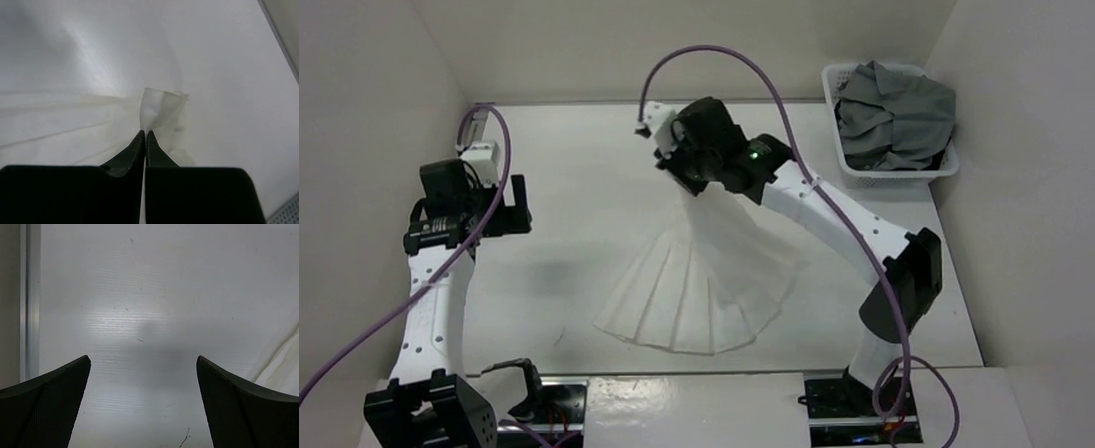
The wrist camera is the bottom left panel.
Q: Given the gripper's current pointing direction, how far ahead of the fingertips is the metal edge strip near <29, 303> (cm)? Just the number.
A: 17.1
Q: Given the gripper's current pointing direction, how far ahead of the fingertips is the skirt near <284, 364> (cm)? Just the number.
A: 8.8
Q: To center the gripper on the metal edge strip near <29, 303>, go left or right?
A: left
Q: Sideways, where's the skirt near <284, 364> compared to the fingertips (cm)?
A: right by 24.4
